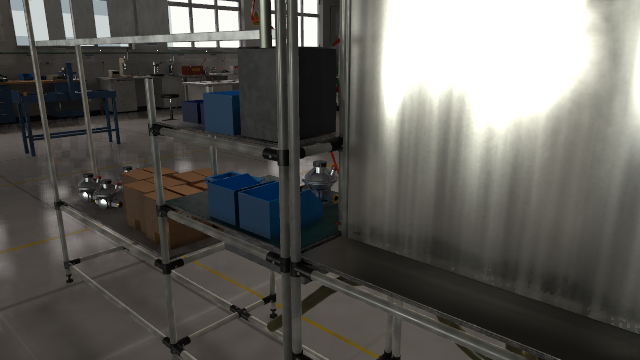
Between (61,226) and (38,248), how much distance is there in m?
0.760

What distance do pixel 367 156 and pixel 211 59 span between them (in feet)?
36.728

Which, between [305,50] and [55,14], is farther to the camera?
[55,14]

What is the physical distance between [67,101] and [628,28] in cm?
670.9

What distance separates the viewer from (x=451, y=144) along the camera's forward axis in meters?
1.125

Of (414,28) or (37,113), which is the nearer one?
(414,28)

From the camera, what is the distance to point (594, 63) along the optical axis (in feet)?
2.921

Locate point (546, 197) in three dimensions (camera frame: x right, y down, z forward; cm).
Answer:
(48.8, 3.8, 99.9)

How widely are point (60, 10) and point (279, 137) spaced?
1.525 meters

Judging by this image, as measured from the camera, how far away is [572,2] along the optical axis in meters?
0.895

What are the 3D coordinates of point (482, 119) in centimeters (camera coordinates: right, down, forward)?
(37.2, -13.9, 106.1)

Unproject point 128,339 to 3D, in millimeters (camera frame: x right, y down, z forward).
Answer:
(-893, 744, 2161)

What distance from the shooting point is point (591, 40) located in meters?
0.886

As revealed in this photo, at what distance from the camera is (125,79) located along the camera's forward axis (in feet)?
31.034

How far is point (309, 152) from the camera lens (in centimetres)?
129.1

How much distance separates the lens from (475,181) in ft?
3.615

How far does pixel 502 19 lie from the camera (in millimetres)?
989

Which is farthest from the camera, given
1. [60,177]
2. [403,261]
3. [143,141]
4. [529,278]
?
[143,141]

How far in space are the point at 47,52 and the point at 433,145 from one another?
984.7 centimetres

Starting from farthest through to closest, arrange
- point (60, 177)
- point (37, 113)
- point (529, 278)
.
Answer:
point (37, 113) → point (60, 177) → point (529, 278)

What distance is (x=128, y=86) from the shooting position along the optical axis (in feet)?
31.357

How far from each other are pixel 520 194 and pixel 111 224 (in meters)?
1.868

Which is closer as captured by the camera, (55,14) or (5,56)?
(55,14)
